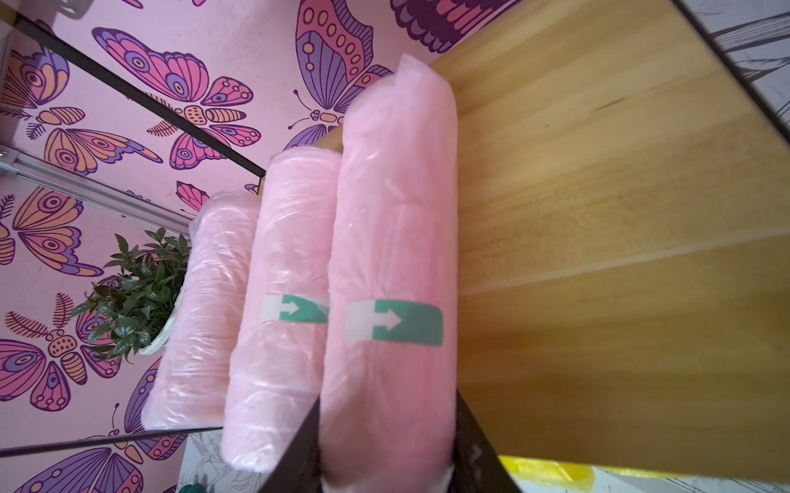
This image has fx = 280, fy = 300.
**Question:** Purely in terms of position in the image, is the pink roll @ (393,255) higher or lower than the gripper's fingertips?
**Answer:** higher

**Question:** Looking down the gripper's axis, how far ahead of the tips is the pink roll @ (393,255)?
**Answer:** 0.01 m

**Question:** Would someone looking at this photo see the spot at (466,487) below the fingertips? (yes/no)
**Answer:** yes

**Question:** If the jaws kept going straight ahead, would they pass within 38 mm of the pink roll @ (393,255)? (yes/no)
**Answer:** no

